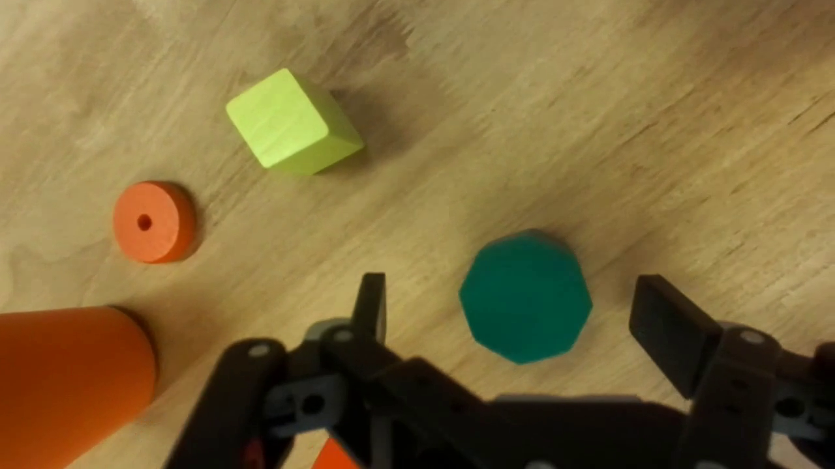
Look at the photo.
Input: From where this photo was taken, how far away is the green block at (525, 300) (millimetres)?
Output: 140 mm
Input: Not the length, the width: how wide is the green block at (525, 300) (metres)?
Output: 0.037 m
